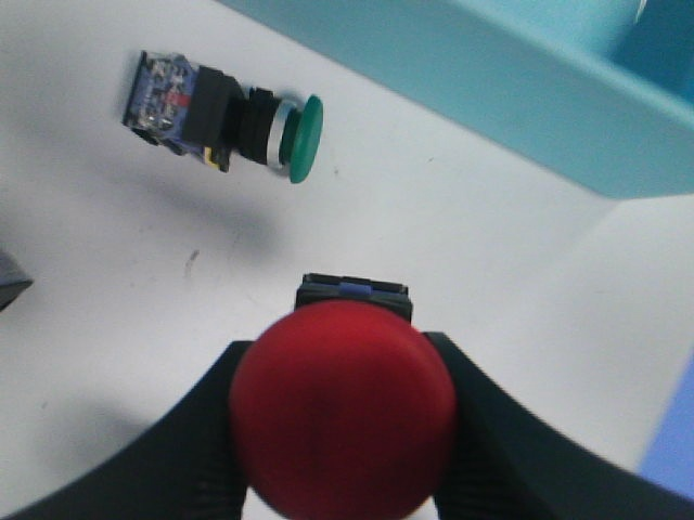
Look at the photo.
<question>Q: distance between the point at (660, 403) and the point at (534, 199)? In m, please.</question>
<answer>~0.118 m</answer>
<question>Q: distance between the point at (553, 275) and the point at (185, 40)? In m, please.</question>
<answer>~0.213 m</answer>
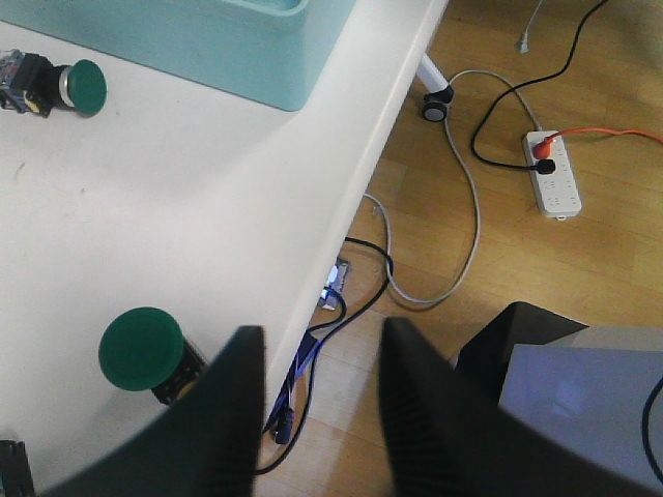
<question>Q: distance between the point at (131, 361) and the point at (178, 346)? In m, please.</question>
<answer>~0.021 m</answer>
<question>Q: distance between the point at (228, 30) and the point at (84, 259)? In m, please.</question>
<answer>~0.173 m</answer>
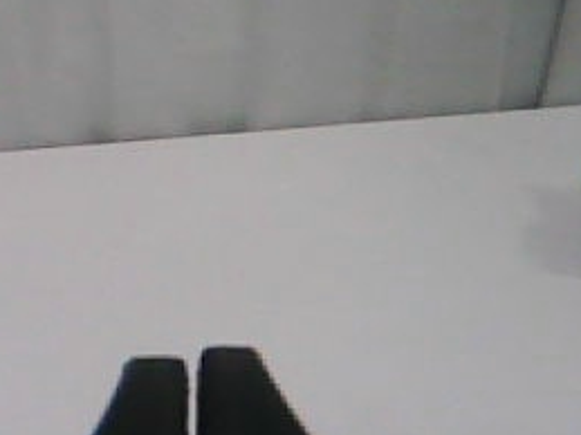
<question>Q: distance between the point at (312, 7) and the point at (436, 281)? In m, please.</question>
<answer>~0.183 m</answer>
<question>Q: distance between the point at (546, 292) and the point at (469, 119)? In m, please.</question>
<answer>~0.178 m</answer>
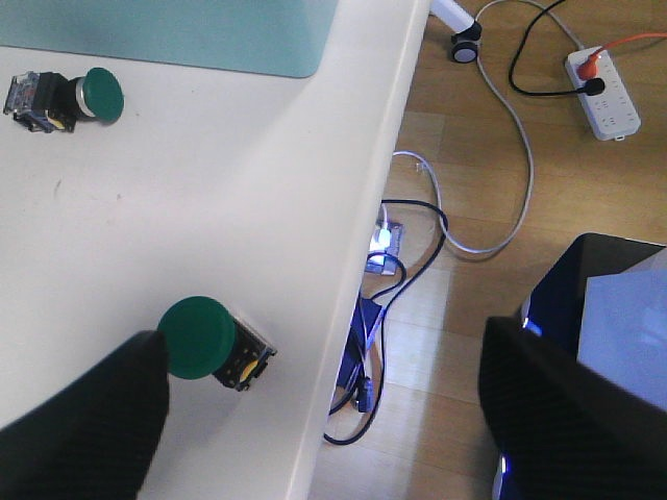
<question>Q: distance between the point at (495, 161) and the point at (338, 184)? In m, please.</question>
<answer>~0.862 m</answer>
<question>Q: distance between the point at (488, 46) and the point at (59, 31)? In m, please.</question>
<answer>~1.042 m</answer>
